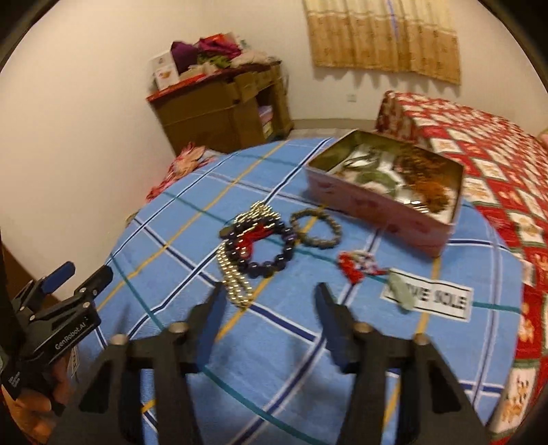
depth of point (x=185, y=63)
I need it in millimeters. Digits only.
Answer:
941
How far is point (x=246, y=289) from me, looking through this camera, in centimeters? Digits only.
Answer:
20.0
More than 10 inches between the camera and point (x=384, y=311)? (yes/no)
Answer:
no
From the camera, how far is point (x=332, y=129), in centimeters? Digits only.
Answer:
189.8
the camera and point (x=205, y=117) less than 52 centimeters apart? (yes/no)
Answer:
no
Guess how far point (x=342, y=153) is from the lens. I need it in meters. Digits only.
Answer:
0.308
